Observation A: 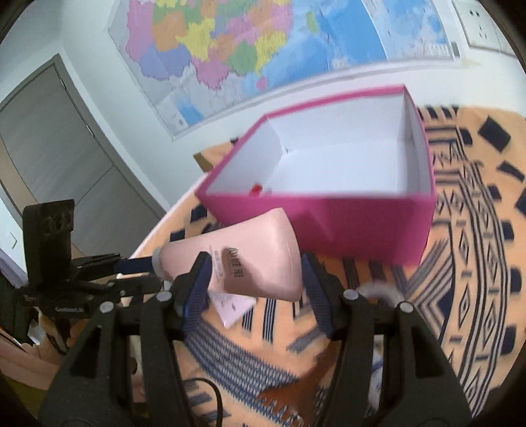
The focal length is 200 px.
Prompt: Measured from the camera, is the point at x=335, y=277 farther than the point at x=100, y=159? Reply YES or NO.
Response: NO

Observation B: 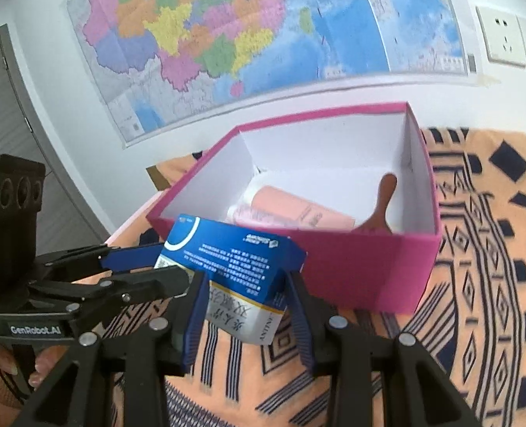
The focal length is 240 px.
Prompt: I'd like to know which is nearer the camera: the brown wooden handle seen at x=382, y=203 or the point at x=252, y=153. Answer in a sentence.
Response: Between the brown wooden handle seen at x=382, y=203 and the point at x=252, y=153, the lens is nearest to the brown wooden handle seen at x=382, y=203.

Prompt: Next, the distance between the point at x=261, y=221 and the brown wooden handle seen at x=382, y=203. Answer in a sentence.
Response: The vector from the point at x=261, y=221 to the brown wooden handle seen at x=382, y=203 has a length of 0.158 metres.

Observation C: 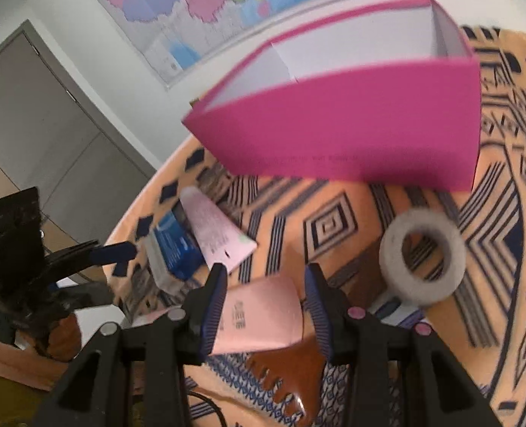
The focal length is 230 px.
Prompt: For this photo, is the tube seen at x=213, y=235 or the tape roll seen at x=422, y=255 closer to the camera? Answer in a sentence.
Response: When the tube seen at x=213, y=235 and the tape roll seen at x=422, y=255 are compared by distance to the camera, the closer is the tape roll.

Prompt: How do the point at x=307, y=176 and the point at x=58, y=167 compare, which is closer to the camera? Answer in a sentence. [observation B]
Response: The nearer to the camera, of the point at x=307, y=176 and the point at x=58, y=167, is the point at x=307, y=176.

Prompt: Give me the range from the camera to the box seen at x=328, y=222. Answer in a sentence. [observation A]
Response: The range from the camera to the box seen at x=328, y=222 is 0.175 metres.

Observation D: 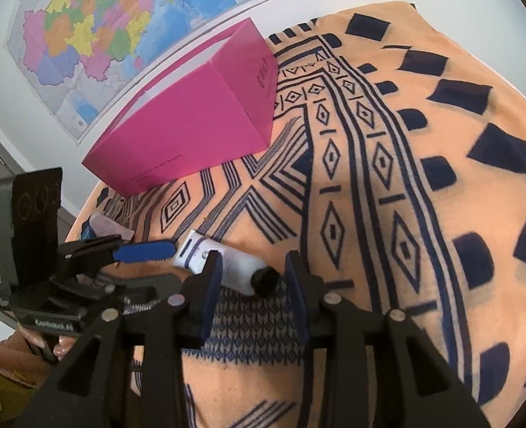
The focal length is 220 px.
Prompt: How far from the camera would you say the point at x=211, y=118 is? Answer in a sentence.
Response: From the viewpoint of this photo, the point at x=211, y=118 is 0.192 metres away.

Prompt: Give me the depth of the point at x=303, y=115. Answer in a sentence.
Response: Looking through the camera, the point at x=303, y=115 is about 0.221 metres away.

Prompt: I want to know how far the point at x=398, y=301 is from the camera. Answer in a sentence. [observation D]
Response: From the lens, the point at x=398, y=301 is about 0.092 metres away.

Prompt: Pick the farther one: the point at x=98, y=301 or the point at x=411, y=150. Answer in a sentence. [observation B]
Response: Of the point at x=98, y=301 and the point at x=411, y=150, the one sitting further away is the point at x=411, y=150.

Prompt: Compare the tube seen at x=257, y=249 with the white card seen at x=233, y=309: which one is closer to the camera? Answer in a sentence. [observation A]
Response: For the tube seen at x=257, y=249 versus the white card seen at x=233, y=309, closer to the camera is the tube.

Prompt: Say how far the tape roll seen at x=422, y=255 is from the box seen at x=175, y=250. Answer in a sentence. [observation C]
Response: A string stretched from the tape roll seen at x=422, y=255 to the box seen at x=175, y=250 would measure 0.227 metres.

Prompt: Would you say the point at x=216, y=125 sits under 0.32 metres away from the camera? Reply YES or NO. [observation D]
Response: YES

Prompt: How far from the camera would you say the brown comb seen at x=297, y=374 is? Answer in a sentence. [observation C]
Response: The z-distance from the camera to the brown comb seen at x=297, y=374 is 0.120 metres.

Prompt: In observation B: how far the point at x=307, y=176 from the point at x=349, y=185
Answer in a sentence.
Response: In the real scene, the point at x=307, y=176 and the point at x=349, y=185 are separated by 0.079 metres, point to point.

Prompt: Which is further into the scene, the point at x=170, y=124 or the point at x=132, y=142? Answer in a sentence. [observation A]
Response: Between the point at x=170, y=124 and the point at x=132, y=142, the object deeper in the scene is the point at x=132, y=142.

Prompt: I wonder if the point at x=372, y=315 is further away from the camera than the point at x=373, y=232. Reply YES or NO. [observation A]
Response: NO

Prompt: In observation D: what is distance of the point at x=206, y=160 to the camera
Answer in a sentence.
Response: The distance between the camera and the point at x=206, y=160 comes out to 0.242 metres.

